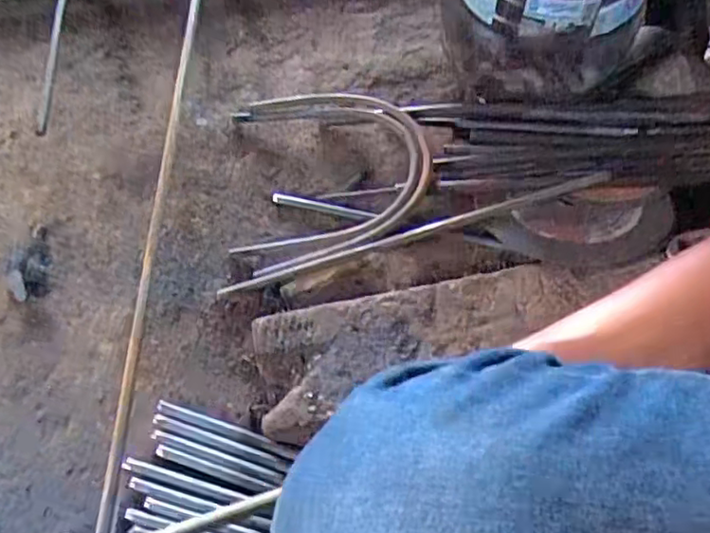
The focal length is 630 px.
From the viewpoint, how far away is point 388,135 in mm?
811

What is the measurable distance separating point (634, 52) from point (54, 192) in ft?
2.427

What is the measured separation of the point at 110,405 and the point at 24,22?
61.8 centimetres

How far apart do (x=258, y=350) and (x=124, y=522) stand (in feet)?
0.680

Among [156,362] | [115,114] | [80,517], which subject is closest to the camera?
[80,517]

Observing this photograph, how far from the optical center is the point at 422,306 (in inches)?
25.52

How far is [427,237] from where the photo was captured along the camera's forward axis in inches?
28.20

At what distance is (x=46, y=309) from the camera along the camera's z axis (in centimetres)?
71.8

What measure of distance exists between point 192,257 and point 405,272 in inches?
9.98

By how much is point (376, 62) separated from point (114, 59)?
1.219 feet

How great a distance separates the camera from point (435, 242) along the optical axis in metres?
0.720

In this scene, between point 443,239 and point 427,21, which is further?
point 427,21

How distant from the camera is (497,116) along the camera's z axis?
773mm

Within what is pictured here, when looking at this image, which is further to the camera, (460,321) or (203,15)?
(203,15)

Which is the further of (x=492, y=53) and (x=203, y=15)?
(x=203, y=15)

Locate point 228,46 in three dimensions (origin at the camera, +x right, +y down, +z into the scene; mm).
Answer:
(-182, -318, 907)

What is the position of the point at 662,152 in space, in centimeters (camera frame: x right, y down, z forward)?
(35.4, -13.2, 72.2)

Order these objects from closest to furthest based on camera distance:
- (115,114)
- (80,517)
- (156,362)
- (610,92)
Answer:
(80,517) → (156,362) → (610,92) → (115,114)

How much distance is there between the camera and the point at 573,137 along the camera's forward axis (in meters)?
0.737

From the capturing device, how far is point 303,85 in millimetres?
877

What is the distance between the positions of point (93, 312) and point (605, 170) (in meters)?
0.604

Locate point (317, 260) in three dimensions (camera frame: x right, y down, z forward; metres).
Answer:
(-0.044, -0.007, 0.720)

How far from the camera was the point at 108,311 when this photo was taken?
2.336 feet
